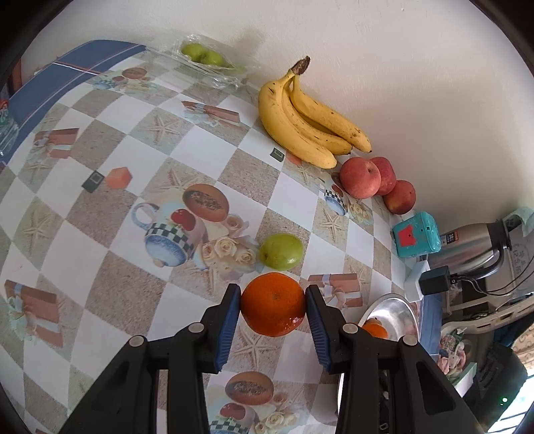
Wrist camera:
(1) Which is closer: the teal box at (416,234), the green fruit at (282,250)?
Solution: That's the green fruit.
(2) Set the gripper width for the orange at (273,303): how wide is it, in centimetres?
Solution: Best guess: 4 cm.
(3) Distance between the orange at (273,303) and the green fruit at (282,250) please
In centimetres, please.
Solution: That's roughly 9 cm.
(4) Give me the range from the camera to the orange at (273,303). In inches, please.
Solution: Roughly 4 in.
